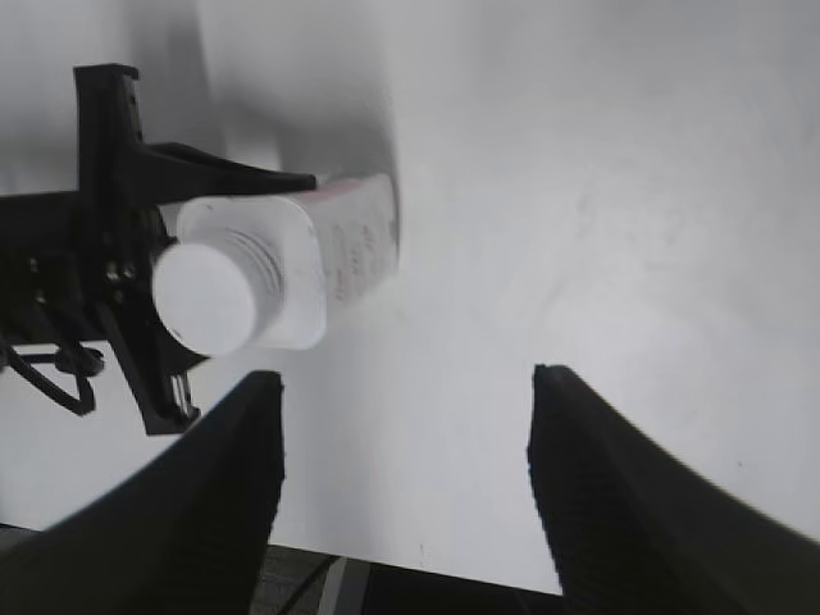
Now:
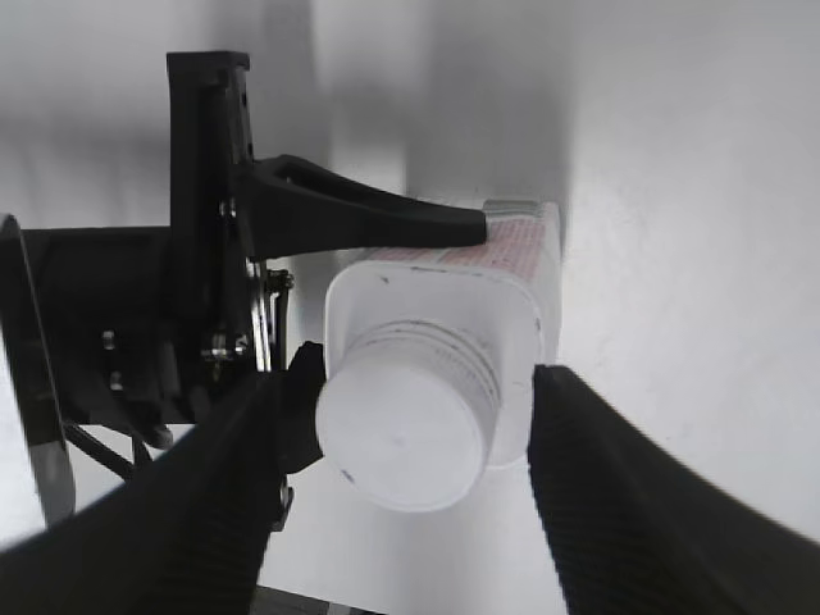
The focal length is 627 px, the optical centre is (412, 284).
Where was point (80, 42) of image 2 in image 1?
[40, 77]
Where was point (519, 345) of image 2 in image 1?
[294, 244]
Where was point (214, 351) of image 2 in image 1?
[109, 275]
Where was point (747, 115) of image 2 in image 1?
[507, 98]
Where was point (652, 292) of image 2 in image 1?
[466, 240]
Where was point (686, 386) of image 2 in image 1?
[501, 315]
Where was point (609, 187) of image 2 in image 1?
[424, 160]
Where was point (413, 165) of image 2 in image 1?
[287, 156]
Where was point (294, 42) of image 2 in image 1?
[192, 66]
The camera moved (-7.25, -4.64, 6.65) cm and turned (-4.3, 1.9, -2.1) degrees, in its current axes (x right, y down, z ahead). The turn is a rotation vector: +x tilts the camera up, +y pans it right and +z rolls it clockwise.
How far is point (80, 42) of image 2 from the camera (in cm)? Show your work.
Match in image 1: (40, 77)
Lens distortion: small
Without the rotation = (40, 77) rotated by (4.3, -1.9, 2.1) degrees = (9, 4)
Disparity in x = 9 - 80 = -71 px
Pixels from centre = 9 - 412 = -403 px
Depth = (focal length × move right - pixels from centre × move ahead) / disparity = (627 × (-7.25) - (-403) × 6.65) / (-71) = (-4545.75 - (-2679.95)) / (-71) = -1865.8 / (-71) = 26.3 cm
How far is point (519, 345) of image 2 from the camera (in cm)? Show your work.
Match in image 1: (294, 244)
Lens distortion: small
Without the rotation = (294, 244) rotated by (4.3, -1.9, 2.1) degrees = (274, 191)
Disparity in x = 274 - 519 = -245 px
Pixels from centre = 274 - 412 = -138 px
Depth = (focal length × move right - pixels from centre × move ahead) / disparity = (627 × (-7.25) - (-138) × 6.65) / (-245) = (-4545.75 - (-917.7)) / (-245) = -3628.05 / (-245) = 14.8 cm
